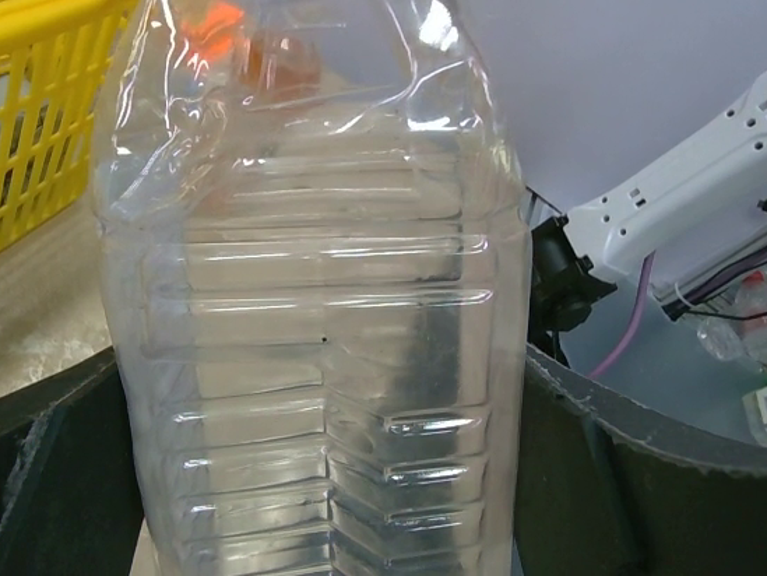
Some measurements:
I want to know the distance between the gripper fingertips and the yellow slotted basket at (2,78).
(A) 12 centimeters
(B) 23 centimeters
B
